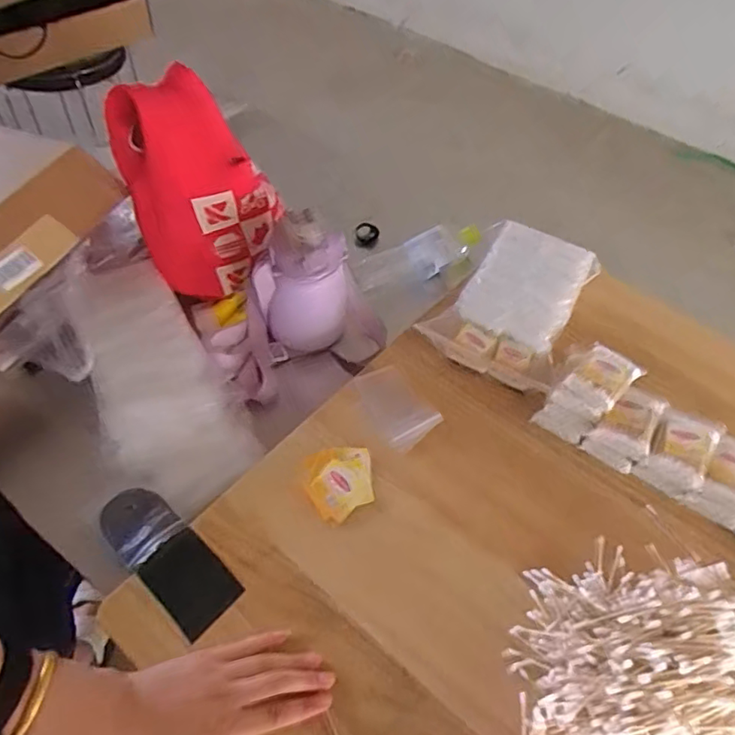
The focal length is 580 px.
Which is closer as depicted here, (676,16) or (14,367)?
(14,367)

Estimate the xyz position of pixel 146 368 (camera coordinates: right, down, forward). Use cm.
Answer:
(-25.1, 0.1, 66.6)

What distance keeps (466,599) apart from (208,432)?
32.5 cm

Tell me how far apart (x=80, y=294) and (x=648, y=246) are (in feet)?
6.477

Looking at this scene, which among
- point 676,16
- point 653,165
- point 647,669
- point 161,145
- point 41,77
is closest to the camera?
point 647,669

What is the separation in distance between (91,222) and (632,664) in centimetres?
71.2

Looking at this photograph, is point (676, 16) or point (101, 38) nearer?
point (101, 38)

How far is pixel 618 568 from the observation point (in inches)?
22.97

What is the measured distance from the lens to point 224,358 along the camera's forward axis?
73.2 centimetres

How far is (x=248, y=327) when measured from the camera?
30.24 inches

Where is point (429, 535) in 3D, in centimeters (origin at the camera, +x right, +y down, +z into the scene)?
(6.3, 17.1, 59.6)

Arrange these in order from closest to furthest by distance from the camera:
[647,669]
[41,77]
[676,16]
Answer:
[647,669], [41,77], [676,16]

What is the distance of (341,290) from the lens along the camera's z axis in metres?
0.740

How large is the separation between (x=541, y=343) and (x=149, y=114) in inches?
20.00

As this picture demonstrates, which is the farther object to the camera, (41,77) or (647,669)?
(41,77)

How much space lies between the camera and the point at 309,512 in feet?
1.934

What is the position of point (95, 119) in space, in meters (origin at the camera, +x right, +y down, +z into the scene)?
(-0.734, -0.669, 1.578)

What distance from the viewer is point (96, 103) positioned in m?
1.519

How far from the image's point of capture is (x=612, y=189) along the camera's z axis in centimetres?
211.0

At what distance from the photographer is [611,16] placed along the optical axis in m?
1.732

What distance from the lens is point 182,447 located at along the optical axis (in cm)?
64.5

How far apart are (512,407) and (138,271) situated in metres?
0.499

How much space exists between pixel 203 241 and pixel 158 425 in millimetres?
240
